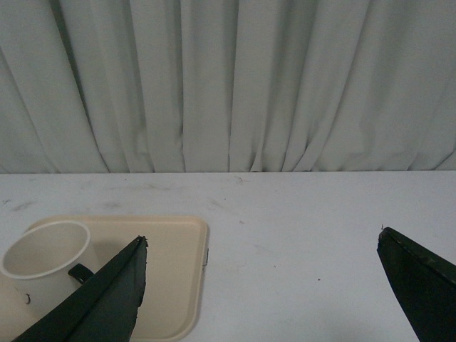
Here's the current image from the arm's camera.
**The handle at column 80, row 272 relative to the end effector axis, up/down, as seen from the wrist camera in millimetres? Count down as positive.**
167

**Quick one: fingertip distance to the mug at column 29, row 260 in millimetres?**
345

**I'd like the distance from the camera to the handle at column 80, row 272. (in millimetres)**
294

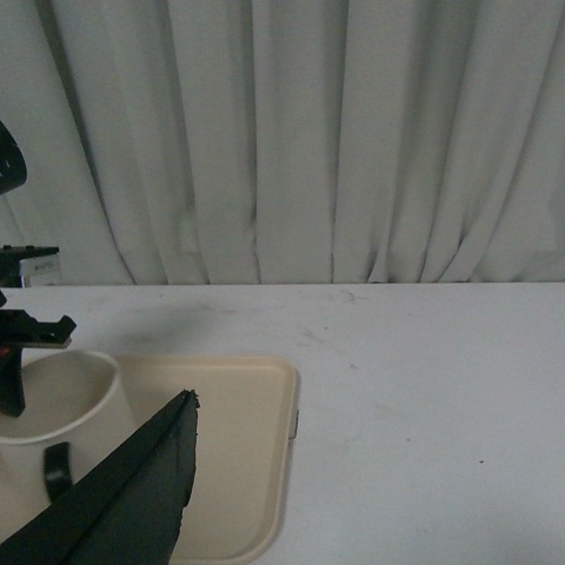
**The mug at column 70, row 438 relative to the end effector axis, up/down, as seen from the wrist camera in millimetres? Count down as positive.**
167

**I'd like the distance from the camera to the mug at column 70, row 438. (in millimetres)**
303

